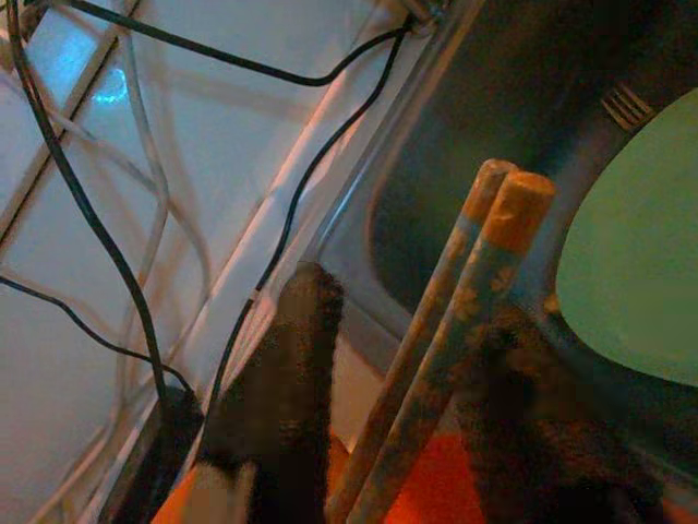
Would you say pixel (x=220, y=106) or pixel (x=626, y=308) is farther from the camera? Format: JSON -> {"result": "pixel (x=220, y=106)"}
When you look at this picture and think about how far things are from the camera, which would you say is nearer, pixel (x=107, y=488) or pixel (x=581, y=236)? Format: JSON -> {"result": "pixel (x=581, y=236)"}
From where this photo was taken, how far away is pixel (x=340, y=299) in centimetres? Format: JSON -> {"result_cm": 9.3}
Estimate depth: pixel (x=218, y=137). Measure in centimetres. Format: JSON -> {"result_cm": 38.7}
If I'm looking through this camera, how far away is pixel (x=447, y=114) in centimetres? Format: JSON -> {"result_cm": 34.9}
